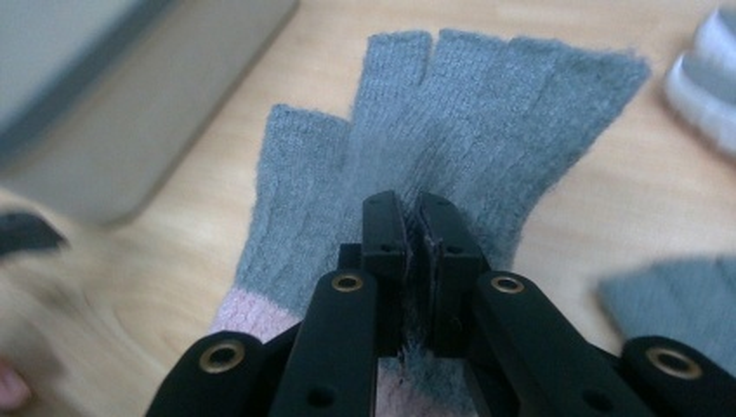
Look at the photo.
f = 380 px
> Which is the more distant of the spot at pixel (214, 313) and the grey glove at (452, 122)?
spot at pixel (214, 313)
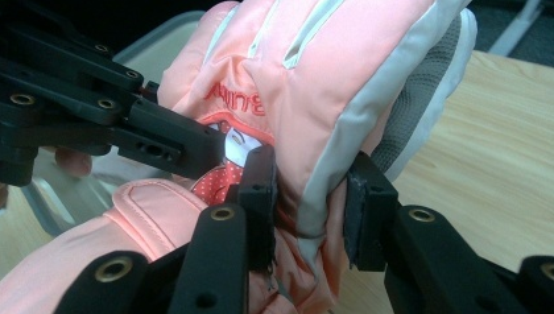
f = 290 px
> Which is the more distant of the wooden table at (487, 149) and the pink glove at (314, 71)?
wooden table
